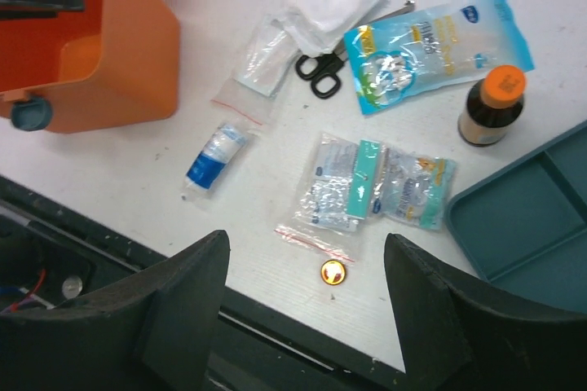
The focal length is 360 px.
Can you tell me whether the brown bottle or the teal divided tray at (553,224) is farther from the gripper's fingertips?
the teal divided tray
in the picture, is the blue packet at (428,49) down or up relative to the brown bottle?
up
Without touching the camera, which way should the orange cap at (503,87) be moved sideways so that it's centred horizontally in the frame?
left
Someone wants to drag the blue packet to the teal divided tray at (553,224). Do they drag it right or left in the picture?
right
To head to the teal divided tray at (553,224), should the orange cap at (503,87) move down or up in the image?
down
